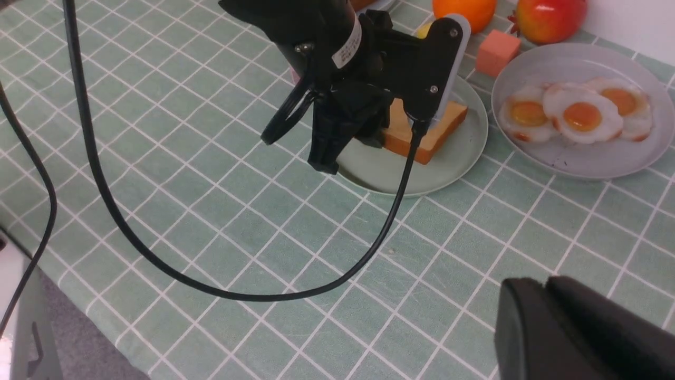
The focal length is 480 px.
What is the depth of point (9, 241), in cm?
50.3
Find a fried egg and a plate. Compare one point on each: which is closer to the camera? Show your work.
Fried egg: pixel (584, 116), depth ≈ 50.8 cm
Plate: pixel (563, 62), depth ≈ 56.1 cm
Depths: 50.8 < 56.1
Answer: fried egg
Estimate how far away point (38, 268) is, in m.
0.505
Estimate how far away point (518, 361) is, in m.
0.085
